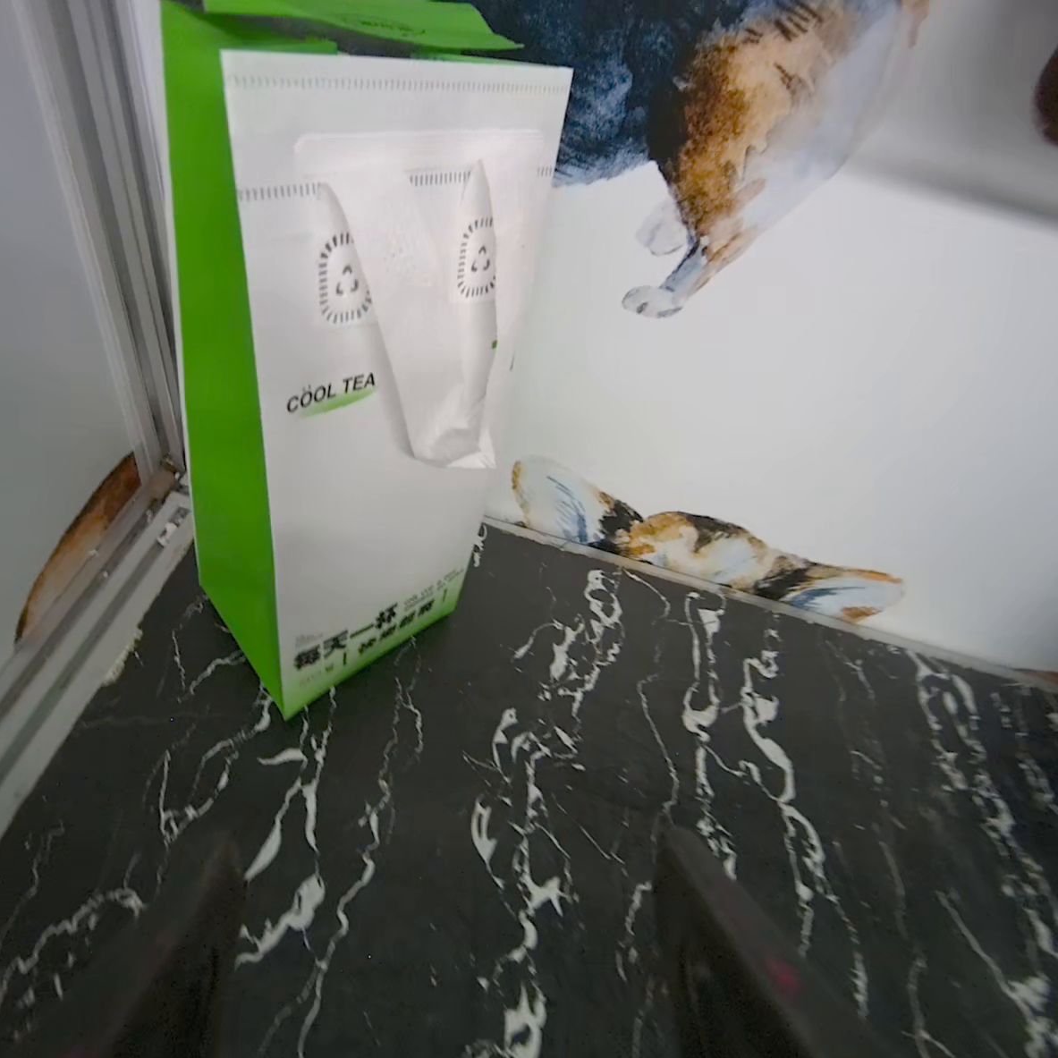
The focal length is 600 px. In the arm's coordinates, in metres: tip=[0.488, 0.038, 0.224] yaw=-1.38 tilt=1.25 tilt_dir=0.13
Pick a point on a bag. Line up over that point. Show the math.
Bag: at (360, 173)
Spot straight below the gripper: (360, 1036)
Offset right in the image ≈ -0.033 m
Offset up in the image ≈ 0.155 m
Image right, in the arm's axes = (cos(yaw), sin(yaw)) = (cos(-1.38), sin(-1.38)) = (0.190, -0.982)
Image up, in the arm's axes = (-sin(yaw), cos(yaw)) = (0.982, 0.190)
Move = offset right × image right + offset up × image up = -0.033 × (0.190, -0.982) + 0.155 × (0.982, 0.190) = (0.146, 0.062) m
Goal = tip + move = (0.488, 0.038) + (0.146, 0.062) = (0.634, 0.100) m
Length of the move = √(0.146² + 0.062²) = 0.159 m
Already lined up (within 0.02 m)? 0.159 ≥ 0.02, so no
